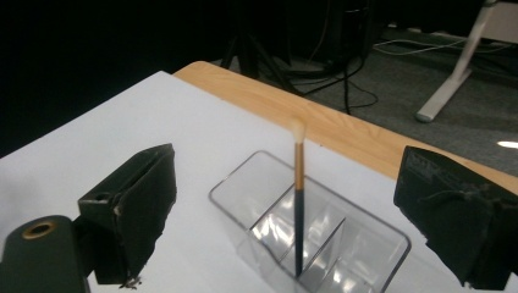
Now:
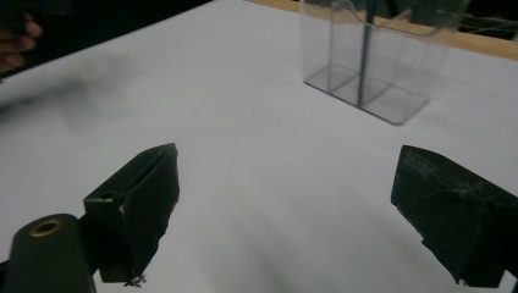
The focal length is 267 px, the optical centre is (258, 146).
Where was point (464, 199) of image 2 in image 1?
on the gripper
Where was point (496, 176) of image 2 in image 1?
out of view
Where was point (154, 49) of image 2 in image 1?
[68, 172]
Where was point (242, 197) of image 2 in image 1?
out of view
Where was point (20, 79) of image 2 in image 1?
out of view
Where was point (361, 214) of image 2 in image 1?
out of view
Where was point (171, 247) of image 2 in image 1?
out of view
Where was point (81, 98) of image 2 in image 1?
out of view
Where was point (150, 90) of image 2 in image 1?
hidden
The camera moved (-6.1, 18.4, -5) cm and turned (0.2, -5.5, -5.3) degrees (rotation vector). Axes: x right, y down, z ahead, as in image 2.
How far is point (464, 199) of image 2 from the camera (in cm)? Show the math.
Same point in image 1: it moves with the camera, so can't triangulate
Depth ≈ 6.4 cm
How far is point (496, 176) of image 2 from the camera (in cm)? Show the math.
Same point in image 1: out of view, so can't triangulate
Depth ≈ 19.7 cm
